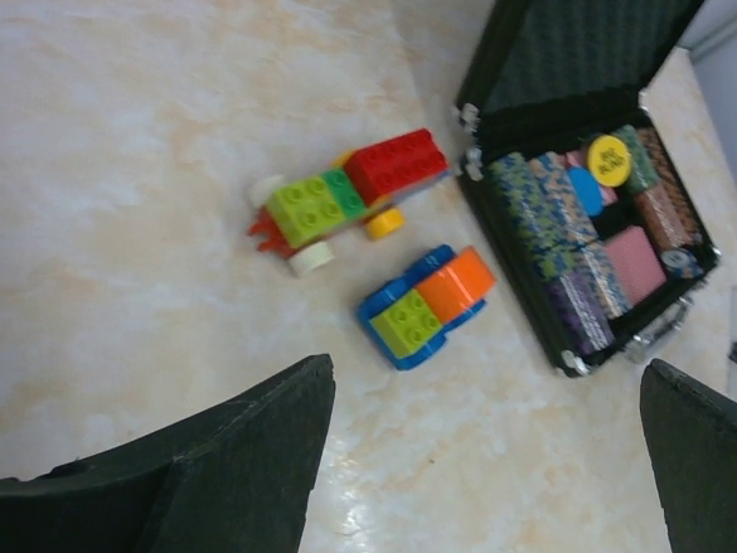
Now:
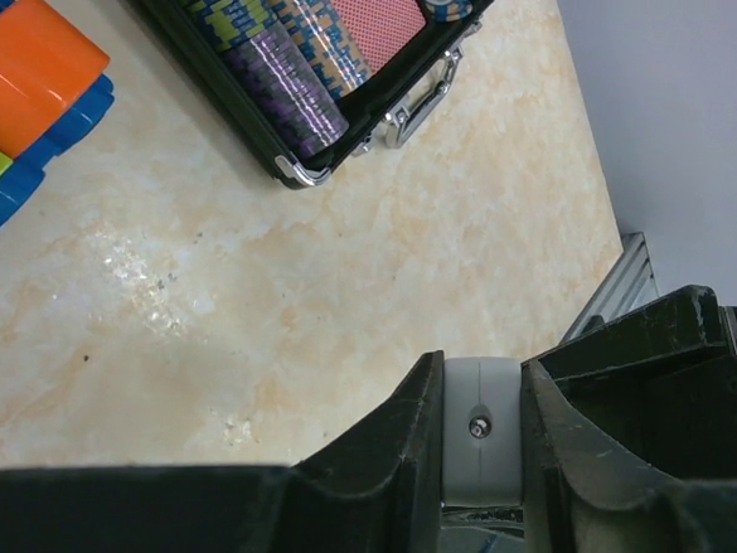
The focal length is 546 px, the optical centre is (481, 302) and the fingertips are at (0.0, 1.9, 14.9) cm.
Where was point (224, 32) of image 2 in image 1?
[548, 271]
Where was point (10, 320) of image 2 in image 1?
[403, 423]
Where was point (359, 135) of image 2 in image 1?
[619, 346]
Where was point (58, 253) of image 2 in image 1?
[433, 389]
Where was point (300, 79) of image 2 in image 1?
[588, 303]
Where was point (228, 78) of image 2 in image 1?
[546, 298]
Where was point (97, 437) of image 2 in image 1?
[425, 520]
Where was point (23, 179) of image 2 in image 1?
[438, 339]
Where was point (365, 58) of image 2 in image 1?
[629, 296]
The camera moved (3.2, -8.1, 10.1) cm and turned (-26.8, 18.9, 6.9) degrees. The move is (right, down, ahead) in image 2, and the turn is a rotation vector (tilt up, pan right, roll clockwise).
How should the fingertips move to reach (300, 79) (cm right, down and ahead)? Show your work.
Same point in image 1: (588, 303)
Lens distortion: small
Without the rotation = (588, 303) rotated by (26.8, -18.9, -6.9) degrees = (387, 24)
Shift in x = 387 - 300 = 87 px
Pixels from centre = 387 - 481 = -94 px
Depth = (focal length * move right - pixels from centre * move ahead) / shift = (546 * 3.2 - (-94) * 10.1) / 87 = (1747.2 - (-949.4)) / 87 = 2696.6 / 87 = 31.0 cm
Right of the camera = (x - centre x) * depth / focal length = (300 - 481) * 31.0 / 546 = -10.3 cm
Down from the camera = (y - centre y) * depth / focal length = (79 - 302) * 31.0 / 546 = -12.7 cm
Offset = (right, down, depth) - fingertips = (-10.3, -12.7, 31.0) - (0.0, 1.9, 14.9) = (-10.3, -14.6, 16.1) cm
Is that point where the fingertips would close? no
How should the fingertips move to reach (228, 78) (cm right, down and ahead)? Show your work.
Same point in image 1: (546, 298)
Lens distortion: small
Without the rotation = (546, 298) rotated by (26.8, -18.9, -6.9) degrees = (339, 19)
Shift in x = 339 - 228 = 111 px
Pixels from centre = 339 - 481 = -142 px
Depth = (focal length * move right - pixels from centre * move ahead) / shift = (546 * 3.2 - (-142) * 10.1) / 111 = (1747.2 - (-1434.2)) / 111 = 3181.4 / 111 = 28.7 cm
Right of the camera ~ -13.4 cm
Down from the camera ~ -11.9 cm
Offset = (right, down, depth) - fingertips = (-13.4, -11.9, 28.7) - (0.0, 1.9, 14.9) = (-13.4, -13.8, 13.8) cm
Is that point where the fingertips would close? no
